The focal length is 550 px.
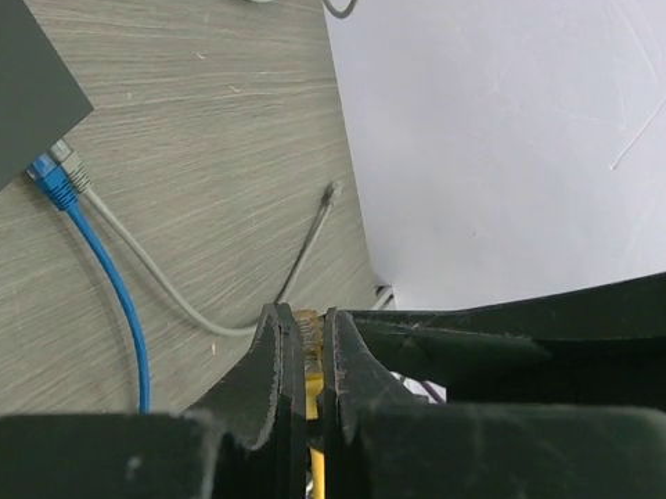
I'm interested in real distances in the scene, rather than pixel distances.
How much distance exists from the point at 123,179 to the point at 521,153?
1.619ft

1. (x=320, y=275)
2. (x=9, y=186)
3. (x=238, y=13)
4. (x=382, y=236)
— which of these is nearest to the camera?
(x=9, y=186)

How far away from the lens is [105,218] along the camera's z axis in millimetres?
321

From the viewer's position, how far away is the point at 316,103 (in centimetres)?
62.8

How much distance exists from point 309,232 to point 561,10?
37.8 cm

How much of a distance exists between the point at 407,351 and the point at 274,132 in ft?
1.29

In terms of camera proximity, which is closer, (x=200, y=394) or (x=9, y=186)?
(x=9, y=186)

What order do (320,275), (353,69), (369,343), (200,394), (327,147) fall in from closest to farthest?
(369,343) → (200,394) → (320,275) → (327,147) → (353,69)

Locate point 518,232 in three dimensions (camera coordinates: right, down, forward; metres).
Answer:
(0.240, -0.022, 0.705)

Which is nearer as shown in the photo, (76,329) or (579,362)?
(579,362)

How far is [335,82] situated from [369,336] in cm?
56.6

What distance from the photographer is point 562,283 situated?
27.51 inches

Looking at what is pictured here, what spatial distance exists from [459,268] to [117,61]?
0.53 metres

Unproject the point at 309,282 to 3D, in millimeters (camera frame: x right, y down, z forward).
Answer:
(-25, 34, 573)

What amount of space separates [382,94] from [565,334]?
0.58m

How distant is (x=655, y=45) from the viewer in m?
0.59

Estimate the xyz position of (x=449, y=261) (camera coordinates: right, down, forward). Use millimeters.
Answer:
(160, 16, 750)

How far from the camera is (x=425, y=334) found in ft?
0.56

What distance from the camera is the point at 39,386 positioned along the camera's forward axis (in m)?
0.28

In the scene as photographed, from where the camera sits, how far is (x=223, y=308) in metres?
0.44

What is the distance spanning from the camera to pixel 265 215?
0.51 metres

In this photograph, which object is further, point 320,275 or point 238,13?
point 320,275

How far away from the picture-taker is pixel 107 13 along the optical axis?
349 mm
